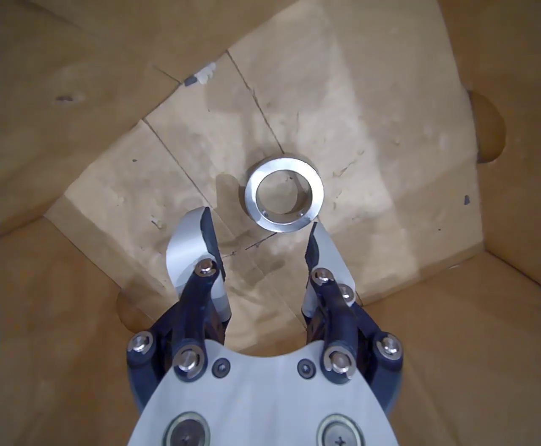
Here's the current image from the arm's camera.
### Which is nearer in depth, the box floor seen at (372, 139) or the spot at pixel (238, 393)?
The closer one is the spot at pixel (238, 393).

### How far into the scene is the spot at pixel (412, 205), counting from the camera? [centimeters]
Roughly 14.2 cm.

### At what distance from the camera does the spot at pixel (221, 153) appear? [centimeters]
12.8 cm.

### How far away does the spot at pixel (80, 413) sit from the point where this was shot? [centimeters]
The depth is 9.9 cm.

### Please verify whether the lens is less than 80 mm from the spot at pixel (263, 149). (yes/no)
No

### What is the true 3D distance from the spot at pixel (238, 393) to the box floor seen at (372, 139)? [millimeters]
~144 mm

